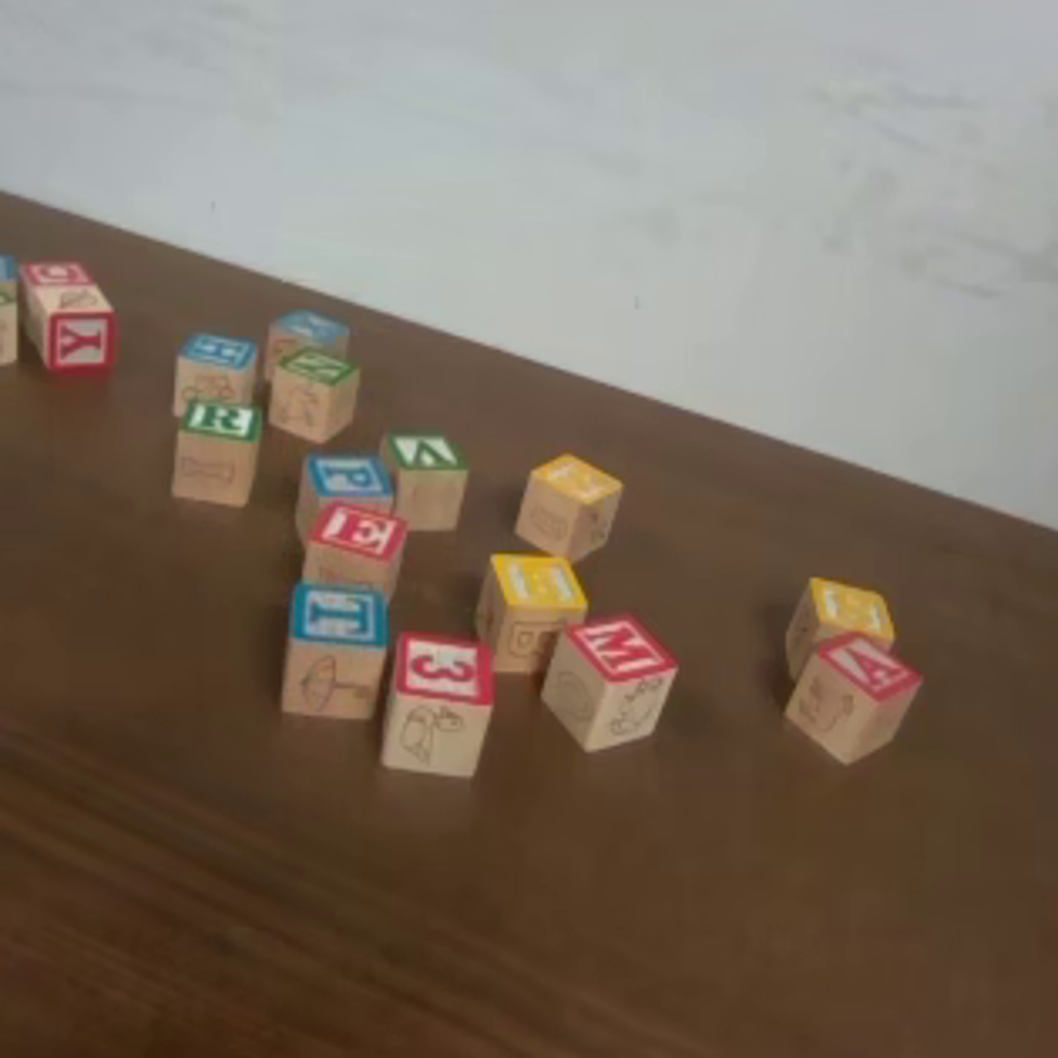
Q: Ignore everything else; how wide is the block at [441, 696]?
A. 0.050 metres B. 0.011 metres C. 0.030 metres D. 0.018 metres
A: C.
